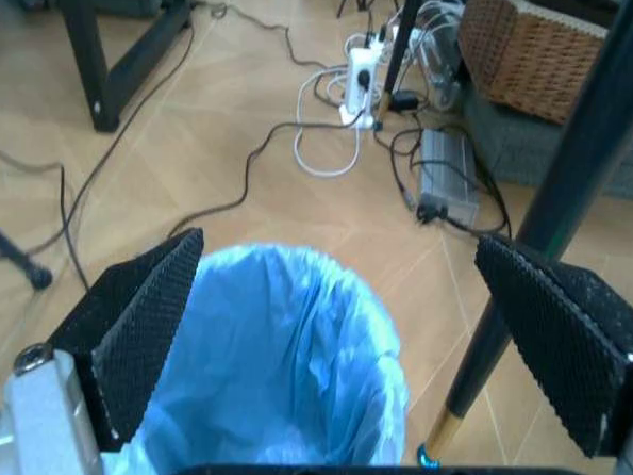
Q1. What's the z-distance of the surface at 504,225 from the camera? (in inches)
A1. It's about 33.5 in away.

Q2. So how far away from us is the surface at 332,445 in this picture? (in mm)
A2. 395 mm, roughly.

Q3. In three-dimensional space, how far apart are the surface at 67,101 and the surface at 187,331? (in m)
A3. That's roughly 0.992 m.

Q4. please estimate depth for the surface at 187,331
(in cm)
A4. Maybe 36.3 cm.

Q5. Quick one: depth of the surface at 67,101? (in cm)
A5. The camera is 103.1 cm from the surface at 67,101.

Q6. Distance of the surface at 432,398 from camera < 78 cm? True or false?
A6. True

